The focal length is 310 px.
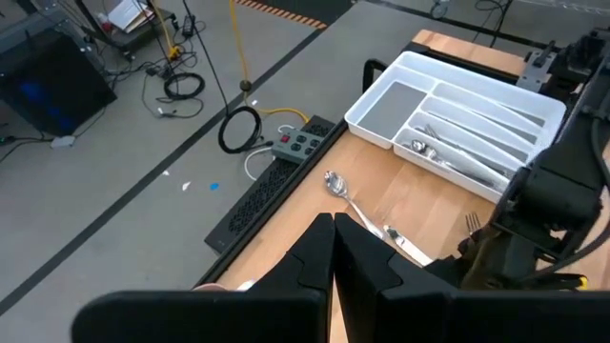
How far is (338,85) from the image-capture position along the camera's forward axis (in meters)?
2.08

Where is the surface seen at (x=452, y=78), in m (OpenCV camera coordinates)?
(0.359, -0.238, 0.760)

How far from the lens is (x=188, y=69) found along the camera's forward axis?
235.5 cm

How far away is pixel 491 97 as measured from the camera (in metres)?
0.73

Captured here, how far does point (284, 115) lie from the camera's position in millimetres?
1970

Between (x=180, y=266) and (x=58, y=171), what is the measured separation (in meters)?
1.13

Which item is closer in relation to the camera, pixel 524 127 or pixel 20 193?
pixel 524 127

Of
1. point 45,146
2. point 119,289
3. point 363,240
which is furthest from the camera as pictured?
point 45,146

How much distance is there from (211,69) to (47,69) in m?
0.99

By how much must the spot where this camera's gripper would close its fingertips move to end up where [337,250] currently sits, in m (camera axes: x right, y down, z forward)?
(-0.001, 0.004, -0.017)

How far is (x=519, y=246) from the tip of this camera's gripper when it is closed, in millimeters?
328

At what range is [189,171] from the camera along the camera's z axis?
1.80 meters

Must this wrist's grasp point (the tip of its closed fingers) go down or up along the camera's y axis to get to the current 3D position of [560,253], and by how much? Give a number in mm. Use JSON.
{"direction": "down", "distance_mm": 66}

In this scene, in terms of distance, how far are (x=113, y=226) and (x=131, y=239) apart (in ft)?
0.49

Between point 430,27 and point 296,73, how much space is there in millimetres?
1114

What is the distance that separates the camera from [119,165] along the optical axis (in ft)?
6.18

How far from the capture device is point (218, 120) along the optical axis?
201.2 cm

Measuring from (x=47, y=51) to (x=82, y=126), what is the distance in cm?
50.5

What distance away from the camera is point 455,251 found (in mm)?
555

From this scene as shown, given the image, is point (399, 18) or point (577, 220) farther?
point (399, 18)

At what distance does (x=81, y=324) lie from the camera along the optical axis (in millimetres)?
36

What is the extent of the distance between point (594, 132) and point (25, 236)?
230.9cm

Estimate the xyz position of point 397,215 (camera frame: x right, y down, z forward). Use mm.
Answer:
(177, 81, 605)

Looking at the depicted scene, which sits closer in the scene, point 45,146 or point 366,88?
point 366,88

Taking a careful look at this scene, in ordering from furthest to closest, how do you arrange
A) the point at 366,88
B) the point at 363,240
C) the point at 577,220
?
the point at 366,88
the point at 577,220
the point at 363,240

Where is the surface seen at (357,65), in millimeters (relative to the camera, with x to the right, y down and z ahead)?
(356, -775, 2180)

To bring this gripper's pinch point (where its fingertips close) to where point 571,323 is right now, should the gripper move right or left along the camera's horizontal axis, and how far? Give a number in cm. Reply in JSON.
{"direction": "right", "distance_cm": 2.0}
